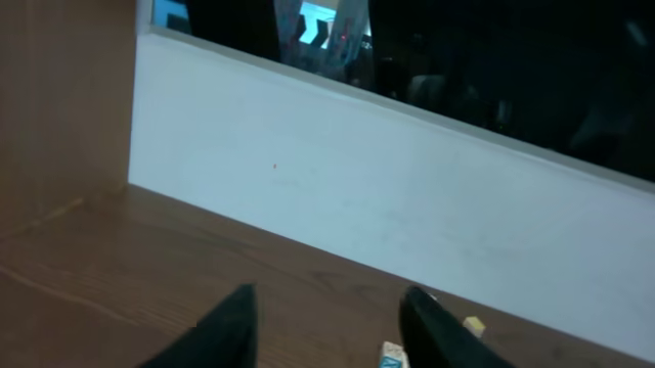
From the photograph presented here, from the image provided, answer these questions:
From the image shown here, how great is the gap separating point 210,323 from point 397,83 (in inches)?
27.18

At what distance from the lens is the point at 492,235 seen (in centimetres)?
71.8

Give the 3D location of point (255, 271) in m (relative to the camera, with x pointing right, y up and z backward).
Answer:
(-0.150, -0.173, -0.664)

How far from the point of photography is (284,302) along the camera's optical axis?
24.02 inches

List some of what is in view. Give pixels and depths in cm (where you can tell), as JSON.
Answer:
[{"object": "blue-lettered block", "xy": [393, 357]}, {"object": "white wall", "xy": [389, 194], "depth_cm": 72.6}]

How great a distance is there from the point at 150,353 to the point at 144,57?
0.591 metres

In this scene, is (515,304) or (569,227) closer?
(569,227)

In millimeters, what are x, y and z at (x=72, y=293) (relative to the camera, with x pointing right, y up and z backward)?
(-395, -167, -502)

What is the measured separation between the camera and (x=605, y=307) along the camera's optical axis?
0.735 meters

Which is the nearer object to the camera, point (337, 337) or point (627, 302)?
point (337, 337)

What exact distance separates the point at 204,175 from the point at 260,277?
0.959 ft

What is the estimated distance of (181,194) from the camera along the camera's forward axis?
0.812m

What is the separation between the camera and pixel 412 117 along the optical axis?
0.670 m

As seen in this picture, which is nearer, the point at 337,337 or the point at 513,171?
the point at 337,337

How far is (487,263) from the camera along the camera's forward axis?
739 mm

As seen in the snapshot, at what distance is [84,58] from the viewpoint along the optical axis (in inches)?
23.51

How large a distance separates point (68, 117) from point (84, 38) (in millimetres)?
145

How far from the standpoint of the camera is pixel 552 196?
2.213 ft
